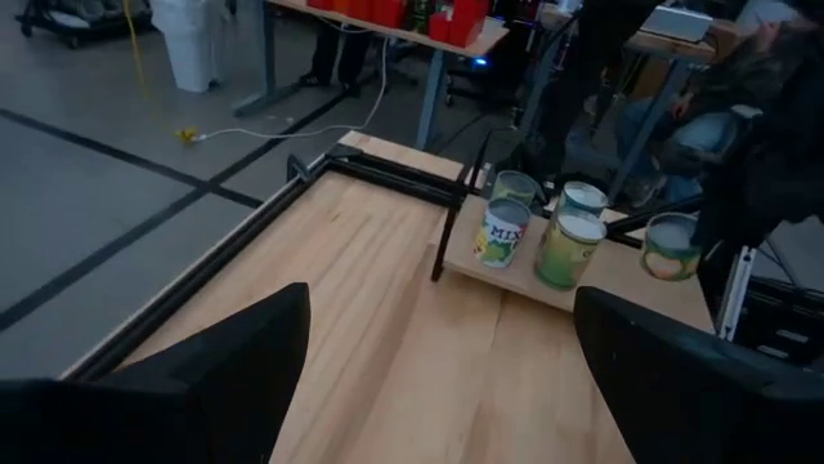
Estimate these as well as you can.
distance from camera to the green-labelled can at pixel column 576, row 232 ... 55.9 cm.
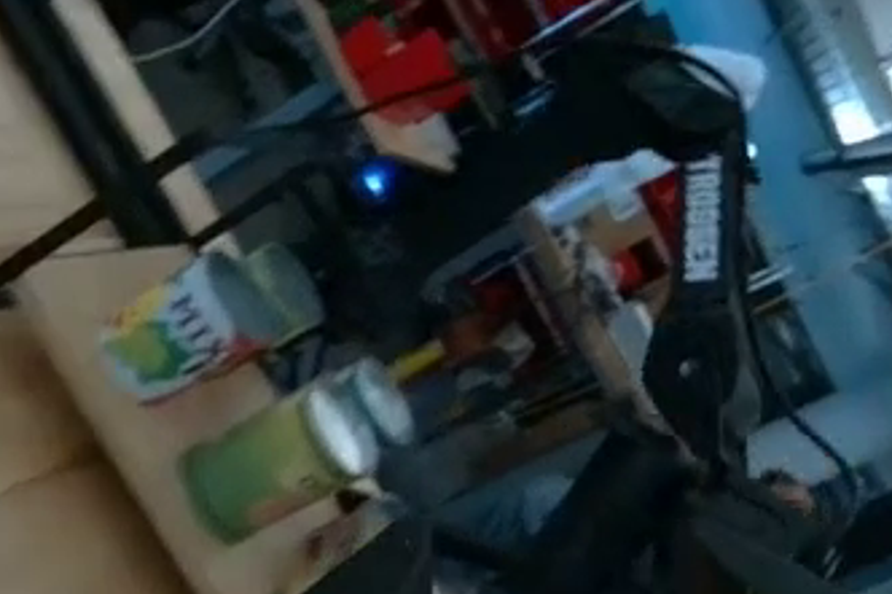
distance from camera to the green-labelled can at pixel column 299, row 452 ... 51.5 cm.
